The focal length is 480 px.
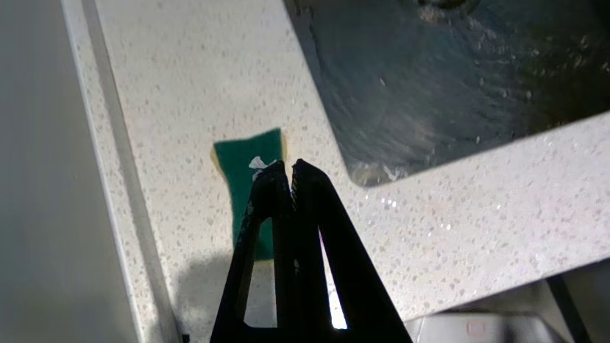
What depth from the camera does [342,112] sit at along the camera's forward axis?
2.028 ft

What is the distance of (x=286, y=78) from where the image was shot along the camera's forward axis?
375mm

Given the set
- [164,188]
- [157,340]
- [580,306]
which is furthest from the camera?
[580,306]

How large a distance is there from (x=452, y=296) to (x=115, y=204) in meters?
0.242

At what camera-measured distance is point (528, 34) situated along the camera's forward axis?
663mm

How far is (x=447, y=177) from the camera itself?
366 millimetres

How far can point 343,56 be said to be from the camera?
64.5 centimetres

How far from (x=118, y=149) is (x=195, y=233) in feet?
0.268

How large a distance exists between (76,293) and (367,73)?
49.5cm

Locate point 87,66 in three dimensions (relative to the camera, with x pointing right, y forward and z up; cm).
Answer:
(-15.6, 33.1, 7.5)

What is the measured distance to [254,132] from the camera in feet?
1.176

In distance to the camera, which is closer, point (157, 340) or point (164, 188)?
point (157, 340)

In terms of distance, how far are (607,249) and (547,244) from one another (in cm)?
4.1

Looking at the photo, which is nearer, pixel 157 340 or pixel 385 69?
pixel 157 340

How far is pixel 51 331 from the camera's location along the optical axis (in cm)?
18.6

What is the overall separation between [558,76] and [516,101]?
0.066 m

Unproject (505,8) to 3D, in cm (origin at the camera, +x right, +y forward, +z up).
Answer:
(25.9, 67.3, 21.3)

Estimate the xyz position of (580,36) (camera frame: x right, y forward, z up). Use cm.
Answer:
(34.8, 66.5, 17.1)

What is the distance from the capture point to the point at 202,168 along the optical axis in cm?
35.6

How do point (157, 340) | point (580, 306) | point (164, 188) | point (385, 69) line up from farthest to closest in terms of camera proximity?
point (580, 306)
point (385, 69)
point (164, 188)
point (157, 340)

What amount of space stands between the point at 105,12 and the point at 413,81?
396 millimetres

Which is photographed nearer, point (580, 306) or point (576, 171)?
point (576, 171)

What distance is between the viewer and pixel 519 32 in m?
0.664
